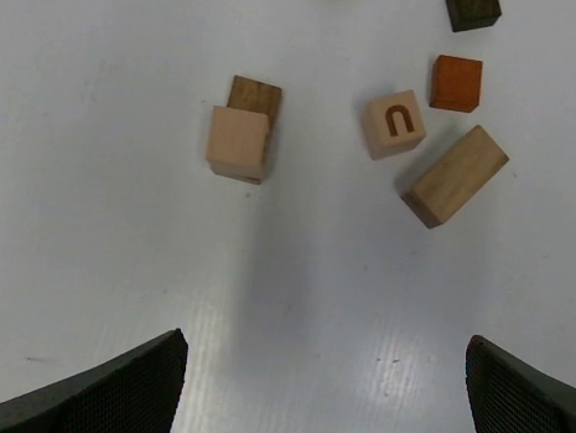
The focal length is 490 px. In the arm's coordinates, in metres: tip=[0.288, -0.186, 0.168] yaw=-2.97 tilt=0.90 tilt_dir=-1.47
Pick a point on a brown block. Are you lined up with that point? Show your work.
Brown block: at (475, 159)
Going straight down, the gripper lands at: (310, 319)
Gap right in the picture ≈ 0.097 m
Gap up in the picture ≈ 0.099 m
Picture right, in the arm's axes = (cos(yaw), sin(yaw)) = (cos(-2.97), sin(-2.97)) = (-0.985, -0.171)
Picture up, in the arm's axes = (-sin(yaw), cos(yaw)) = (0.171, -0.985)
Move = gap right * picture right + gap up * picture up = 0.097 * (-0.985, -0.171) + 0.099 * (0.171, -0.985) = (-0.079, -0.114) m
Goal = tip + move = (0.288, -0.186) + (-0.079, -0.114) = (0.209, -0.300) m
Length of the move = sqrt((-0.079)^2 + (-0.114)^2) = 0.139 m
Lined up (within 0.02 m)? 0.139 >= 0.02, so no
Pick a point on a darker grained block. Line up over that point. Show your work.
Darker grained block: at (475, 8)
Going straight down, the gripper lands at: (310, 319)
Gap right in the picture ≈ 0.103 m
Gap up in the picture ≈ 0.202 m
Picture right, in the arm's axes = (cos(yaw), sin(yaw)) = (cos(-2.97), sin(-2.97)) = (-0.985, -0.171)
Picture up, in the arm's axes = (-sin(yaw), cos(yaw)) = (0.171, -0.985)
Move = gap right * picture right + gap up * picture up = 0.103 * (-0.985, -0.171) + 0.202 * (0.171, -0.985) = (-0.067, -0.217) m
Goal = tip + move = (0.288, -0.186) + (-0.067, -0.217) = (0.221, -0.403) m
Length of the move = sqrt((-0.067)^2 + (-0.217)^2) = 0.227 m
Already lined up (within 0.02 m)? 0.227 >= 0.02, so no
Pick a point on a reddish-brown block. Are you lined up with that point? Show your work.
Reddish-brown block: at (456, 76)
Going straight down, the gripper lands at: (310, 319)
Gap right in the picture ≈ 0.091 m
Gap up in the picture ≈ 0.157 m
Picture right, in the arm's axes = (cos(yaw), sin(yaw)) = (cos(-2.97), sin(-2.97)) = (-0.985, -0.171)
Picture up, in the arm's axes = (-sin(yaw), cos(yaw)) = (0.171, -0.985)
Move = gap right * picture right + gap up * picture up = 0.091 * (-0.985, -0.171) + 0.157 * (0.171, -0.985) = (-0.063, -0.170) m
Goal = tip + move = (0.288, -0.186) + (-0.063, -0.170) = (0.225, -0.356) m
Length of the move = sqrt((-0.063)^2 + (-0.170)^2) = 0.181 m
Lined up (within 0.02 m)? 0.181 >= 0.02, so no
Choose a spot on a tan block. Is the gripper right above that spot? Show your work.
Tan block: at (238, 140)
Going straight down, the gripper lands at: (310, 319)
Gap right in the picture ≈ -0.042 m
Gap up in the picture ≈ 0.099 m
Picture right, in the arm's axes = (cos(yaw), sin(yaw)) = (cos(-2.97), sin(-2.97)) = (-0.985, -0.171)
Picture up, in the arm's axes = (-sin(yaw), cos(yaw)) = (0.171, -0.985)
Move = gap right * picture right + gap up * picture up = -0.042 * (-0.985, -0.171) + 0.099 * (0.171, -0.985) = (0.058, -0.090) m
Goal = tip + move = (0.288, -0.186) + (0.058, -0.090) = (0.346, -0.276) m
Length of the move = sqrt(0.058^2 + (-0.090)^2) = 0.107 m
Lined up (within 0.02 m)? 0.107 >= 0.02, so no
